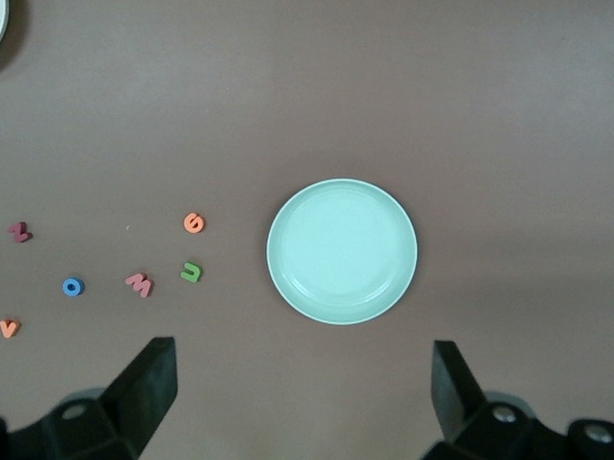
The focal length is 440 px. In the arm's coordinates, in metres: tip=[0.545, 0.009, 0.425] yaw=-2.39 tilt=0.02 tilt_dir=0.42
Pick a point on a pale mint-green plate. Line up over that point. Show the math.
Pale mint-green plate: pixel (342, 237)
Spot straight below the gripper: (331, 202)
Error right in the image ≈ 0.014 m
Error up in the image ≈ -0.050 m
Image right, in the arm's axes = (cos(yaw), sin(yaw)) = (cos(-2.39), sin(-2.39)) = (-0.731, -0.683)
Image up, in the arm's axes = (-sin(yaw), cos(yaw)) = (0.683, -0.731)
Move = error right × image right + error up × image up = 0.014 × (-0.731, -0.683) + (-0.050) × (0.683, -0.731) = (-0.044, 0.027) m
Target = tip + move = (0.545, 0.009) + (-0.044, 0.027) = (0.501, 0.036) m
Distance to move = √((-0.044)² + 0.027²) = 0.052 m
Lined up already (within 0.02 m)? 0.052 ≥ 0.02, so no
